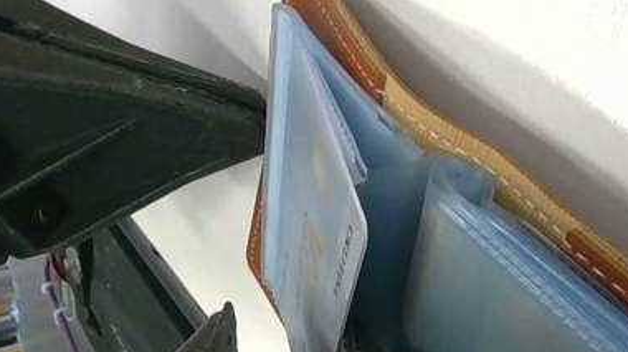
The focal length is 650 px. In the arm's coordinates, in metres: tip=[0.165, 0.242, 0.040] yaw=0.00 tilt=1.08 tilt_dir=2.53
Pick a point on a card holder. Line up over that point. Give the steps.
Card holder: pixel (463, 293)
Where the gripper would land: (301, 320)
Error right in the picture ≈ 0.050 m
Error up in the picture ≈ 0.026 m
Picture right, in the arm's axes = (cos(yaw), sin(yaw)) = (cos(0.00), sin(0.00)) = (1.000, 0.000)
Picture up, in the arm's axes = (-sin(yaw), cos(yaw)) = (0.000, 1.000)
Move = error right × picture right + error up × picture up = 0.050 × (1.000, 0.000) + 0.026 × (0.000, 1.000) = (0.050, 0.026) m
New position = tip + move = (0.165, 0.242) + (0.050, 0.026) = (0.215, 0.268) m
Length of the move = √(0.050² + 0.026²) = 0.056 m
Lined up already (within 0.02 m)? 0.056 ≥ 0.02, so no
